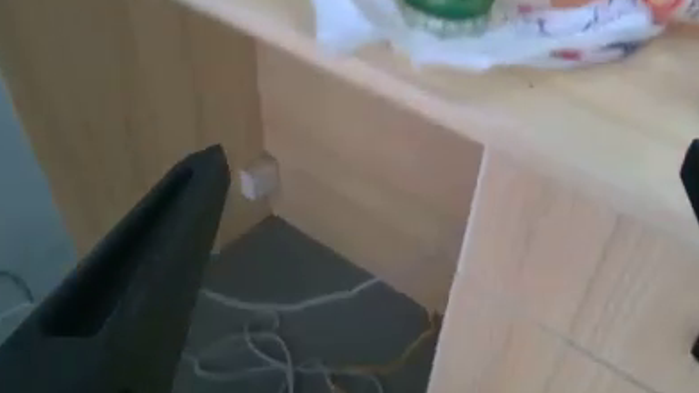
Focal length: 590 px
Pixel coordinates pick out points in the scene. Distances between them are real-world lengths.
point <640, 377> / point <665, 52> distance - 240 millimetres
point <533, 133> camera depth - 345 millimetres
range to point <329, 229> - 1556 millimetres
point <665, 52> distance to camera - 407 millimetres
